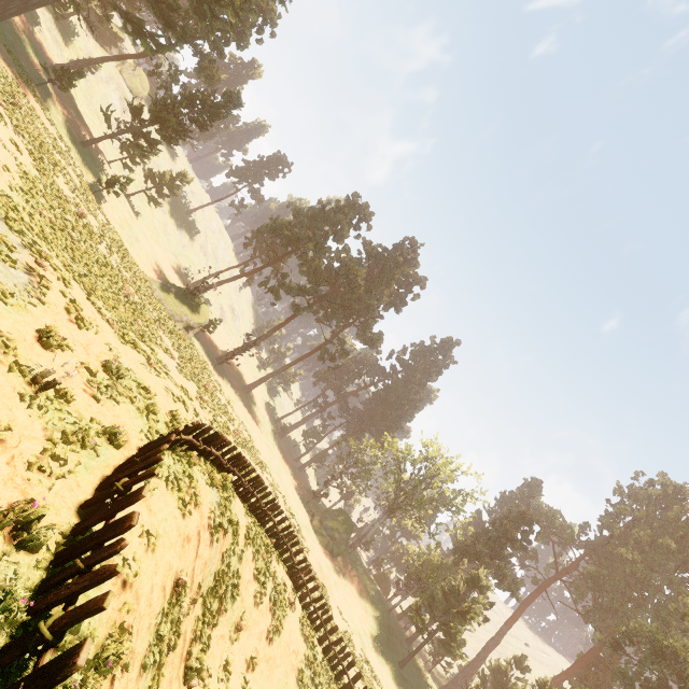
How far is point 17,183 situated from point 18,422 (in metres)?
13.4

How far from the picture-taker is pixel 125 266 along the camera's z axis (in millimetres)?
25641

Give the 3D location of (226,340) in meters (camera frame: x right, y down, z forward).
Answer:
(-22.26, -0.71, 65.06)

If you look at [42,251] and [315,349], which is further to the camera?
[315,349]

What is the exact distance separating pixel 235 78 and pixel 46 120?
192 feet

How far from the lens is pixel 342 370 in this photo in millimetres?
72125

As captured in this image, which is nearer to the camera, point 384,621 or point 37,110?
point 37,110

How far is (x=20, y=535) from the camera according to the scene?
4.86 metres

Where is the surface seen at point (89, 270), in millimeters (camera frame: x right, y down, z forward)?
(-12298, -3562, 16641)

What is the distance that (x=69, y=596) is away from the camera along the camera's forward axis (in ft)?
14.4

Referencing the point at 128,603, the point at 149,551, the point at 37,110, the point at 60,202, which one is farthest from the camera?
the point at 37,110

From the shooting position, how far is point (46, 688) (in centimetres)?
338

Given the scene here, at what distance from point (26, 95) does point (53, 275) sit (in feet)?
77.1

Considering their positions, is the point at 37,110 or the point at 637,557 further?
the point at 637,557

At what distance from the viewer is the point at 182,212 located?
223 feet

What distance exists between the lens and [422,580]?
48500 mm

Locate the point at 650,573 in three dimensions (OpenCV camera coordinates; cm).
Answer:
(4545, 3395, 5112)

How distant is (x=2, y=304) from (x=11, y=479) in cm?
457

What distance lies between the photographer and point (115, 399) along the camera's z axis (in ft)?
29.8

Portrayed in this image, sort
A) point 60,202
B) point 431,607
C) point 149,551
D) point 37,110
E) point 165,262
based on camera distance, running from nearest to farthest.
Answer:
point 149,551 → point 60,202 → point 37,110 → point 431,607 → point 165,262

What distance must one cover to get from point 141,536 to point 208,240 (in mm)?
81179

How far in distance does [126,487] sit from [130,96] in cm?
7469

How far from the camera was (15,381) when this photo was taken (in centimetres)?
658
